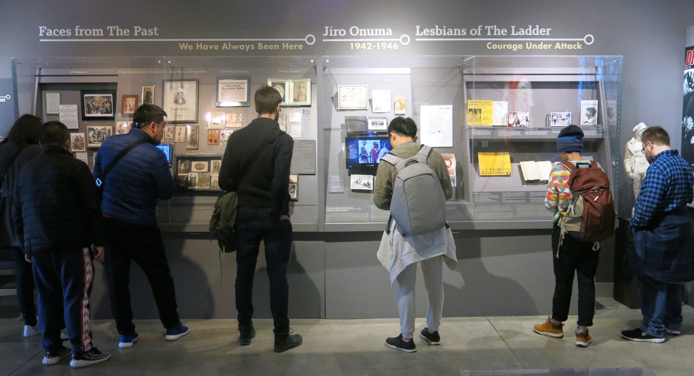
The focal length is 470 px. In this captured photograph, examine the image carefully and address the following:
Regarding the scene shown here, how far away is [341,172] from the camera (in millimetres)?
4059

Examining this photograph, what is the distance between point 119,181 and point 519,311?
3.38 metres

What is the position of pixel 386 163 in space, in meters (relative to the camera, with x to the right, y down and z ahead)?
(0.27, -0.16, 3.17)

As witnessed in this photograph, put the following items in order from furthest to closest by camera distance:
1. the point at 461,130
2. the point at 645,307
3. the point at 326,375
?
1. the point at 461,130
2. the point at 645,307
3. the point at 326,375

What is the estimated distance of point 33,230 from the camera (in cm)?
295

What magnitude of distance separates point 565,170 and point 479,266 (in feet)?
3.76

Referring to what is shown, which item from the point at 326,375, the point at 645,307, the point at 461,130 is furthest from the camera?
the point at 461,130

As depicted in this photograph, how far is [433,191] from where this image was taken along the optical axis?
303cm

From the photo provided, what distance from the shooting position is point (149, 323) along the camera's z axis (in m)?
3.96

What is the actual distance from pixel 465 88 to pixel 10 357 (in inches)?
163

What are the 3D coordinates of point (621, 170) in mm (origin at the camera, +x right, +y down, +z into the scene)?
(2741, -177, 4648)

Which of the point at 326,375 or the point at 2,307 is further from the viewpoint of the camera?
the point at 2,307

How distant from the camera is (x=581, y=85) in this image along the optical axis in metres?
4.29

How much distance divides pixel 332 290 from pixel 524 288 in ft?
5.47

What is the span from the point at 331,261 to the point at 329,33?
2.17 m

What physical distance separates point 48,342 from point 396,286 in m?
2.60

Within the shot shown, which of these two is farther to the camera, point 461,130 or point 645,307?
point 461,130

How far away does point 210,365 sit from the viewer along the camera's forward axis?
3.17 m

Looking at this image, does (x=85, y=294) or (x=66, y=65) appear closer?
(x=85, y=294)

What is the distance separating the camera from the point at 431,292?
129 inches

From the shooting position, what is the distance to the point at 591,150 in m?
4.31

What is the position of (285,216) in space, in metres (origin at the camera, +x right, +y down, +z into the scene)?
(-0.44, 0.20, 3.30)

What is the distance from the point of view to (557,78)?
168 inches
